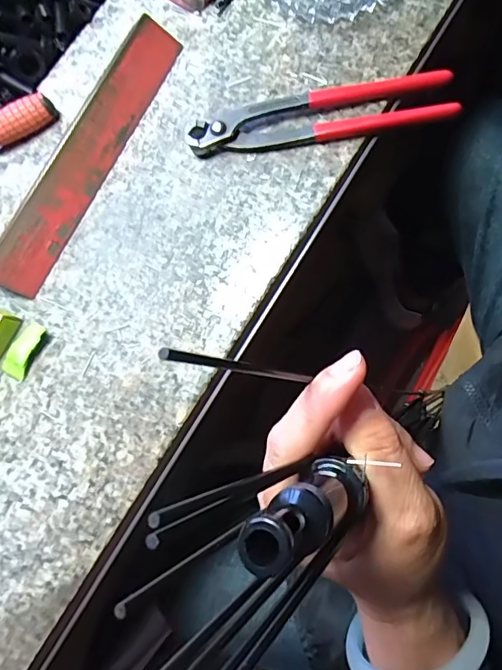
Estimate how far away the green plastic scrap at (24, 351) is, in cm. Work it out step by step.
Edges: (38, 323), (9, 376)
Actual span ≈ 4.2 cm
Span in pixels = √((38 − 9)² + (376 − 323)²) = 60 px
Focal length ≈ 480 px
Depth = focal length × actual span / span in pixels = 480 × 4.2 / 60 = 33.6 cm
